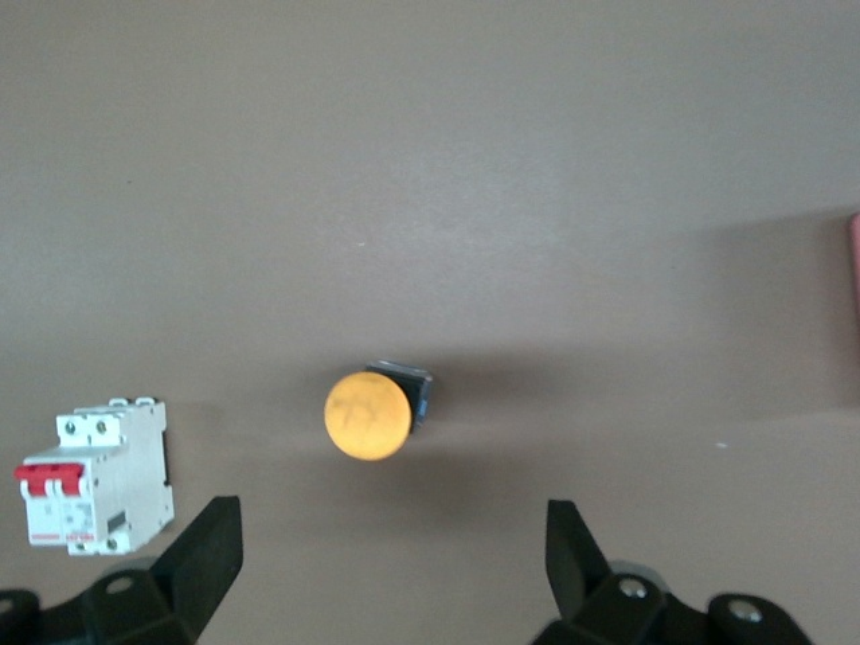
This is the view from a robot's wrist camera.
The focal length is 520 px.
The yellow button near (368,415): which way does the red button near (34,473) have to move to get there, right or left? Answer: right
For the gripper to move toward the yellow button near (368,415), is the correct image-space direction up or down? Answer: up
